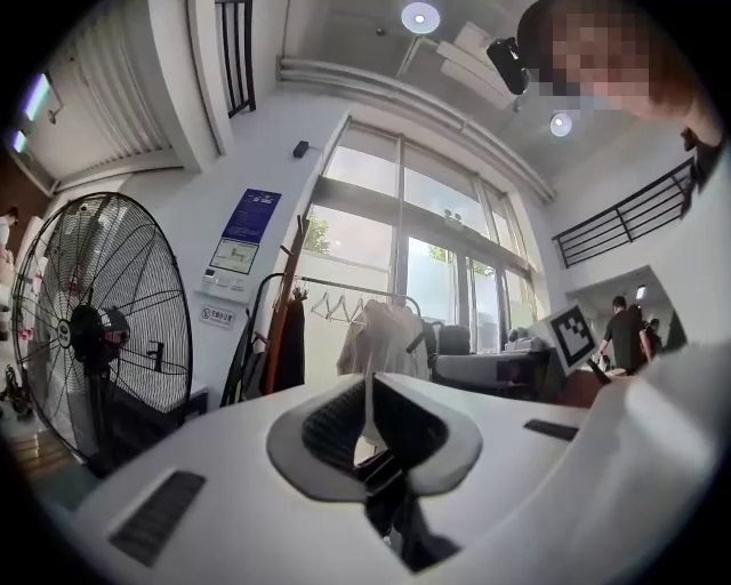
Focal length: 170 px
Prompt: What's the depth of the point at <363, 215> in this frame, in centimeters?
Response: Approximately 173 cm.

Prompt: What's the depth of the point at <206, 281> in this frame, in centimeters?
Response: Approximately 84 cm.

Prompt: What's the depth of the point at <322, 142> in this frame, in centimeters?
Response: Approximately 138 cm.

